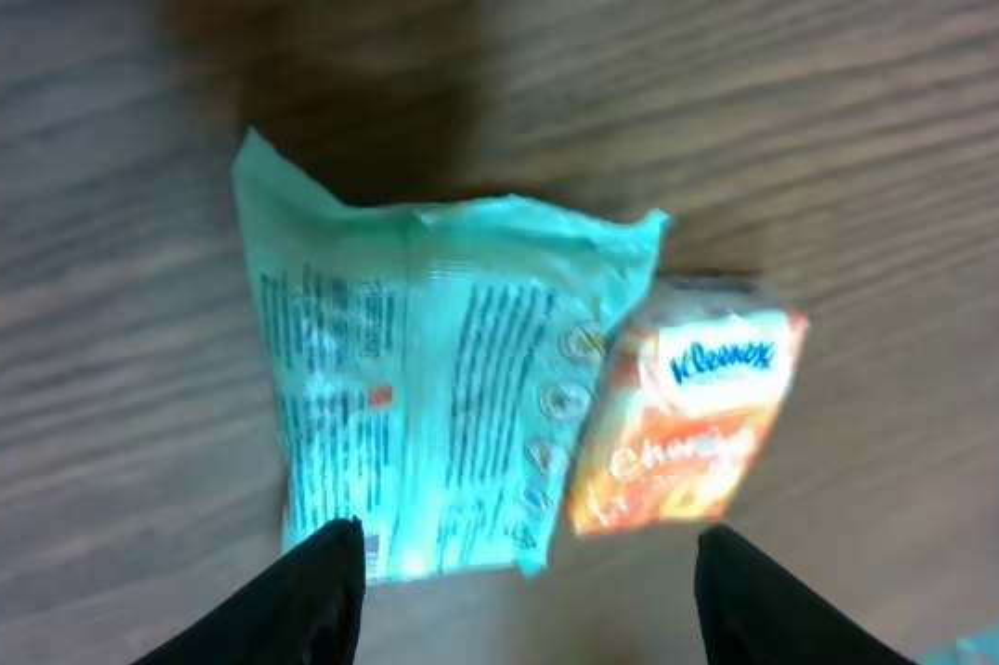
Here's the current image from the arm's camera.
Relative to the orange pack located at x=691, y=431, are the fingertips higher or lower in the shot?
Lower.
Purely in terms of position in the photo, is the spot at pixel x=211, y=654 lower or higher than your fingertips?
Lower.
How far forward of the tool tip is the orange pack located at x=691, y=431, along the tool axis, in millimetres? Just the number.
61
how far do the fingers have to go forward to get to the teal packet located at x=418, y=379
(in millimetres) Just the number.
37
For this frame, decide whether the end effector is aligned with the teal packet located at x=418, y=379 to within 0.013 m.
No.
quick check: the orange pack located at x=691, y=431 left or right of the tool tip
right
